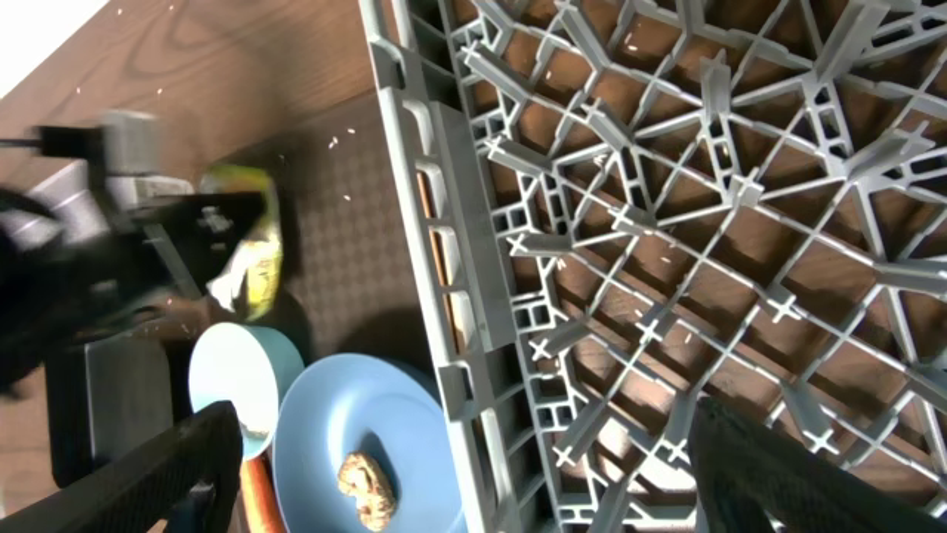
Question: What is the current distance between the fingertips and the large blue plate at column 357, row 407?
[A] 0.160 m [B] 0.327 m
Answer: [B] 0.327 m

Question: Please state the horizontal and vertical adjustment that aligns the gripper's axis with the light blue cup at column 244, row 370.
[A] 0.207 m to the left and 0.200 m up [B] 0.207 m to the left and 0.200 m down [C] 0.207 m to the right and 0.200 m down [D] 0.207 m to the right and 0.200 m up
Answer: [B] 0.207 m to the left and 0.200 m down

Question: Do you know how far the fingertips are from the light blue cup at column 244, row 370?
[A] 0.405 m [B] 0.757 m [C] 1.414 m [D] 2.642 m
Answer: [A] 0.405 m

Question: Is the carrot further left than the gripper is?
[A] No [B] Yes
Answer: [B] Yes

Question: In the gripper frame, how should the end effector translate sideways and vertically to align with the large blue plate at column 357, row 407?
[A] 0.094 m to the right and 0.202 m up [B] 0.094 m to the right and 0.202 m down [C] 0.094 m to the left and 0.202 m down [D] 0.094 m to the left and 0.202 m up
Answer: [C] 0.094 m to the left and 0.202 m down

